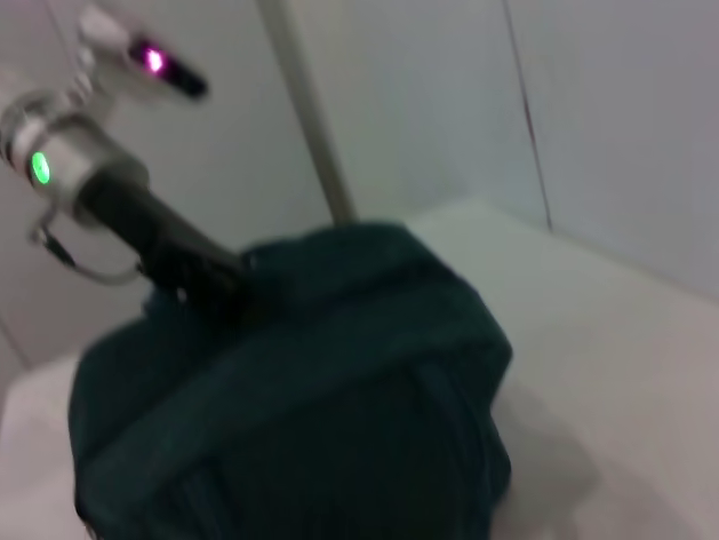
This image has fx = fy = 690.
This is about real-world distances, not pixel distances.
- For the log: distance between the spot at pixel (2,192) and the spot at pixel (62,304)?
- 0.9 ft
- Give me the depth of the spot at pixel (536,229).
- 2.4 ft
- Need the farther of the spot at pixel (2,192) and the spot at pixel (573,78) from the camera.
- the spot at pixel (2,192)
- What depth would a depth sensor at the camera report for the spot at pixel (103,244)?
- 4.8 ft
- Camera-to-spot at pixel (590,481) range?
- 1.4 ft
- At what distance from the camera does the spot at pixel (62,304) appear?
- 5.0 ft
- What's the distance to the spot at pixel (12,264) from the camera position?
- 4.7 ft
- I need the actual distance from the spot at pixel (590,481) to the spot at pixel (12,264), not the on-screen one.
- 4.4 ft
